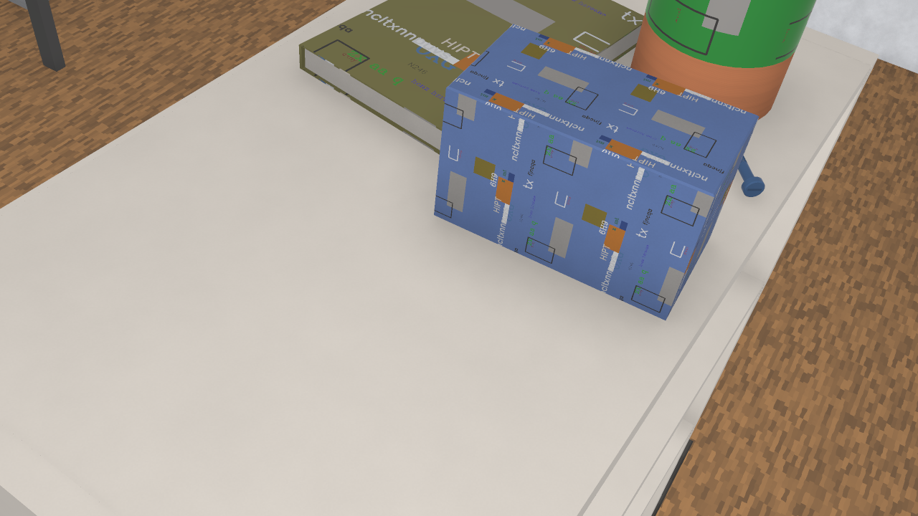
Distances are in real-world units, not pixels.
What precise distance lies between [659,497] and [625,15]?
588mm

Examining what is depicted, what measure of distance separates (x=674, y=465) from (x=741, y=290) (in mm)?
280

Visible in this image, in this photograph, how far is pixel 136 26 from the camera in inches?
113.26

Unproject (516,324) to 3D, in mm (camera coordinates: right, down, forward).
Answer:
(25, 29, 402)

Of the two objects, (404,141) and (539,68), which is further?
(404,141)

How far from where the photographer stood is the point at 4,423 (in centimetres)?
34.4

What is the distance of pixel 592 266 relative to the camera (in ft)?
1.35

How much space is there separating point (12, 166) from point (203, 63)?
659 mm

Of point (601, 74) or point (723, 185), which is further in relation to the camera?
point (601, 74)

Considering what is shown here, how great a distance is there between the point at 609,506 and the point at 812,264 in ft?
6.58

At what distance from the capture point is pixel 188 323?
0.39m

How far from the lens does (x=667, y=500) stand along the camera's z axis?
1.86 m

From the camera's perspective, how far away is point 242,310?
39.3 centimetres

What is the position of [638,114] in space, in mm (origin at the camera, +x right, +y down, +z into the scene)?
(77, -62, 389)

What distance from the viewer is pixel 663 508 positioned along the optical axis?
184.6 cm

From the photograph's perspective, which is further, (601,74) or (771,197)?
(771,197)

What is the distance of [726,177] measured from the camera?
14.54 inches

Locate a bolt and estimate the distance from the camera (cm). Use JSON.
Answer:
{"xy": [750, 180], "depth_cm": 47.0}
